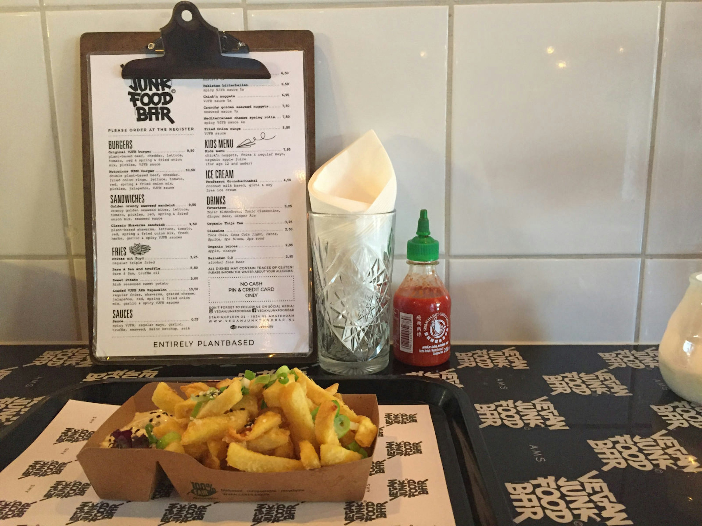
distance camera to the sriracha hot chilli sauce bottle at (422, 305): 0.661 m.
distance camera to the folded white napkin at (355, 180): 0.680 m.
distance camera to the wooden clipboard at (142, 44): 0.685 m.
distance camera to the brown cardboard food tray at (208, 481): 0.495 m.
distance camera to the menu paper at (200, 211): 0.694 m.
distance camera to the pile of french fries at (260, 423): 0.497 m.
